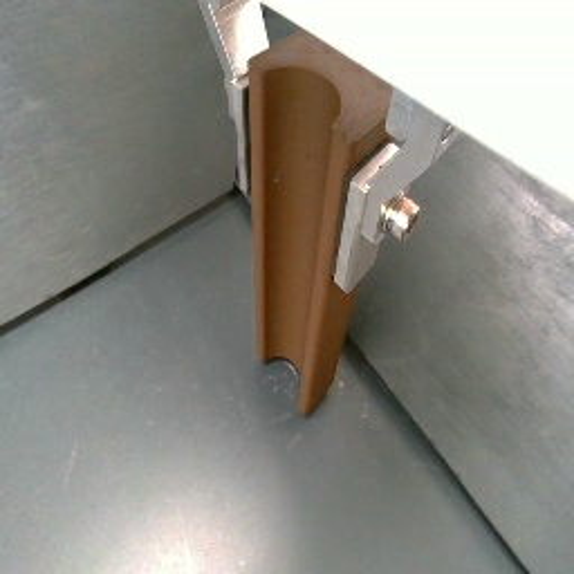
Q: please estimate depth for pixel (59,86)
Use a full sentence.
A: Pixel (59,86) is at a depth of 24.2 cm.
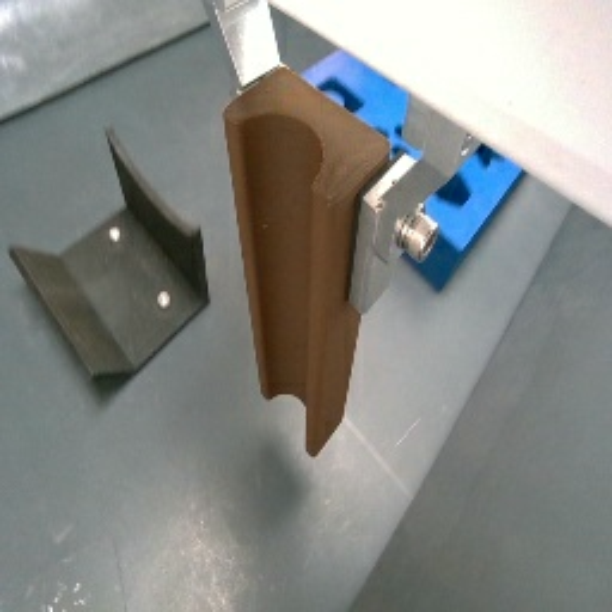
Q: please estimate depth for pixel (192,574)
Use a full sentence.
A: Pixel (192,574) is at a depth of 24.8 cm.
